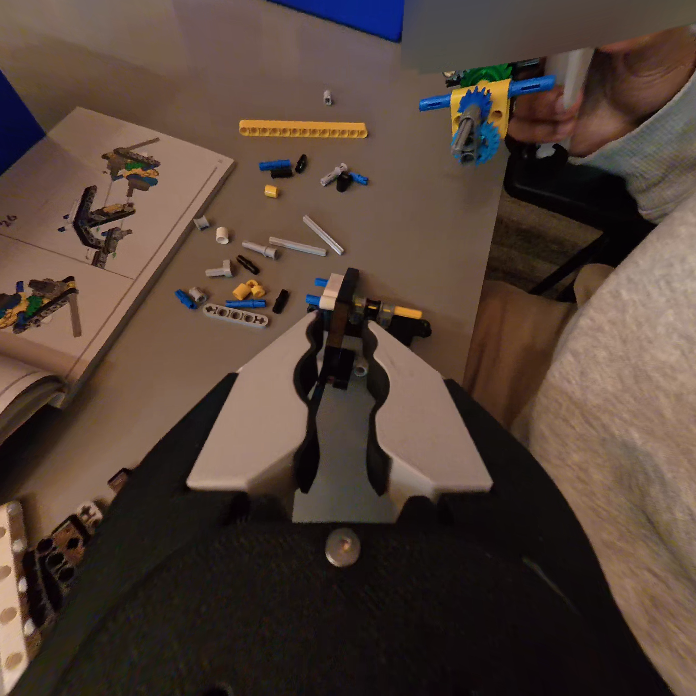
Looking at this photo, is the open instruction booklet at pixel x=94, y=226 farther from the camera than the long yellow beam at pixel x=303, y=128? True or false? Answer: False.
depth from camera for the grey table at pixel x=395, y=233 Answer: Somewhere near 21.6 centimeters.
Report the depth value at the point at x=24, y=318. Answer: 16.1 centimeters, roughly.
